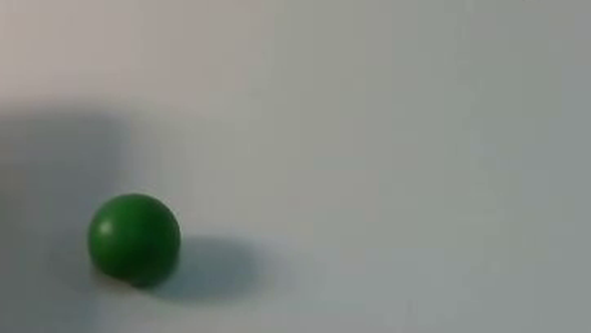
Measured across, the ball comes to 42 mm.
